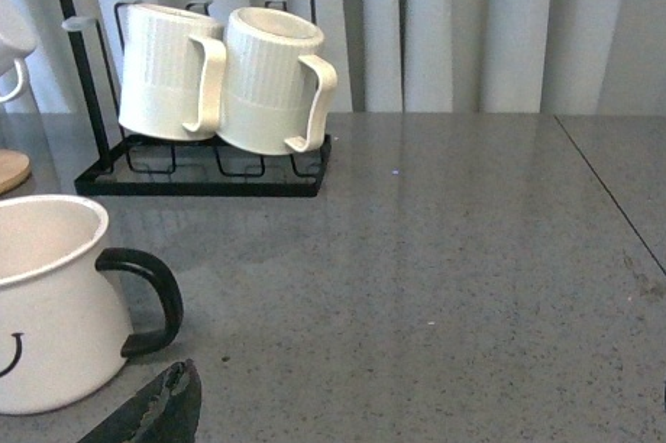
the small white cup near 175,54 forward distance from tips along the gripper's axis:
0.356 meters
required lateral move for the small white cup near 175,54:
left
